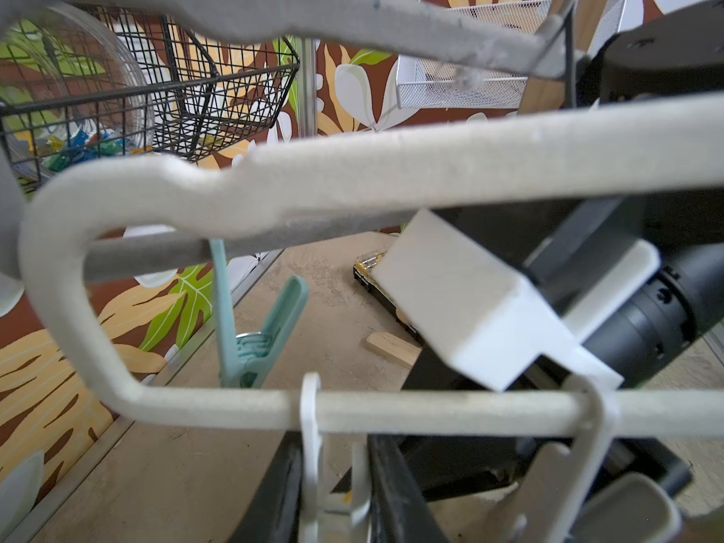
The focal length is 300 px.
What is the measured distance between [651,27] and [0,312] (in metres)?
0.425

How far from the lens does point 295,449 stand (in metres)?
0.077

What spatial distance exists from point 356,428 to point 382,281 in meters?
0.034

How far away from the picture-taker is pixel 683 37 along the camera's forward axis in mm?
98

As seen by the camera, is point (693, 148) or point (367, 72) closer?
point (693, 148)

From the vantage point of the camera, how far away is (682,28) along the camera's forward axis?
0.101 m

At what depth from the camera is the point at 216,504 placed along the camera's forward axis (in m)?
0.284

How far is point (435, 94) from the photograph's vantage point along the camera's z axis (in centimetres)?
57.1

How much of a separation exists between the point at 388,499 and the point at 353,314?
0.424 meters

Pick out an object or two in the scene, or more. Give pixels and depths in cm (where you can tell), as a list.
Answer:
- hanger (424, 173)
- white clip (311, 447): 7.3 cm

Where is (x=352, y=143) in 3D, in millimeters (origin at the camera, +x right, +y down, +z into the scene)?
(-2, -19, 49)

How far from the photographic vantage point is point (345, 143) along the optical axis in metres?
0.049

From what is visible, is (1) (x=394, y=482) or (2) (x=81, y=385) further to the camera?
(2) (x=81, y=385)

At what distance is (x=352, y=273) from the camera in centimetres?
57.0

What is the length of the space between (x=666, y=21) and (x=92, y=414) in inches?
20.24

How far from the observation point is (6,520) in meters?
0.261

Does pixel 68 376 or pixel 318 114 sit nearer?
pixel 68 376

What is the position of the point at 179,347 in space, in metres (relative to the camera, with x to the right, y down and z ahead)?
(-0.272, 0.105, 0.434)
